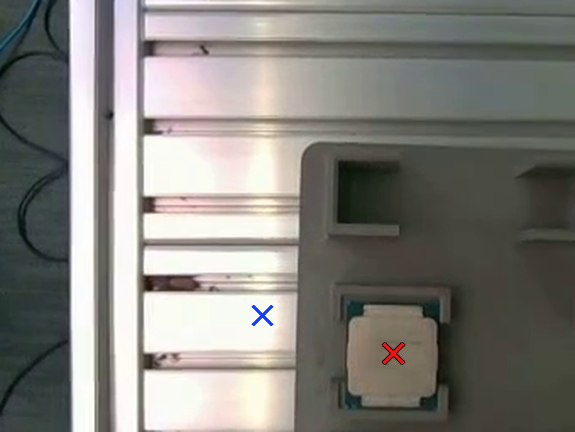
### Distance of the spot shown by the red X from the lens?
About 31.5 centimeters

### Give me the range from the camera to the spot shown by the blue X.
About 34.3 centimeters

